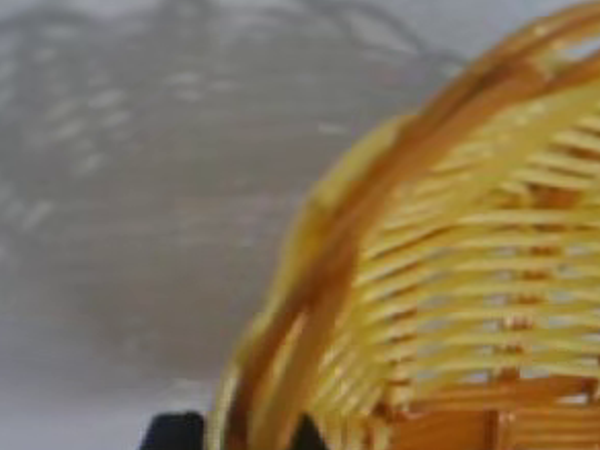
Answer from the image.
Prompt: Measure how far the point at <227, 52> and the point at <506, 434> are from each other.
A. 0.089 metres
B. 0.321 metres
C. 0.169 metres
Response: A

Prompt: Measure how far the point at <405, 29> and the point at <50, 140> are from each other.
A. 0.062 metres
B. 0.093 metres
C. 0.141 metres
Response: B

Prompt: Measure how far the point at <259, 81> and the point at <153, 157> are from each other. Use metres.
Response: 0.030 metres.

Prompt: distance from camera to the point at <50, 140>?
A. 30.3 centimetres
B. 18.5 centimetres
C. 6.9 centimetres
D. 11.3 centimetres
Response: B

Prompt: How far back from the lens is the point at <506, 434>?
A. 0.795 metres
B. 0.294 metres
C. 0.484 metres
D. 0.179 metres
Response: D

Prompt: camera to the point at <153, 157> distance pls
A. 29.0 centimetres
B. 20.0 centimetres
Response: B

